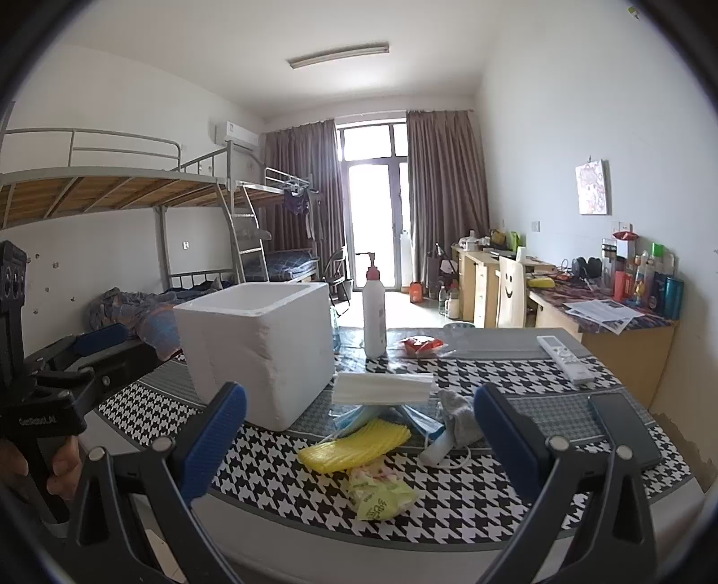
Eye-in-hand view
The depth at the surface at (443, 459) is 262 millimeters.
The surface at (381, 110) appears at a camera distance of 3345 millimeters.
The distance between the lens and the surface at (560, 134) is 1198 millimeters.
Between the surface at (328, 484) and the surface at (306, 367), the one that lies farther from the camera is the surface at (306, 367).
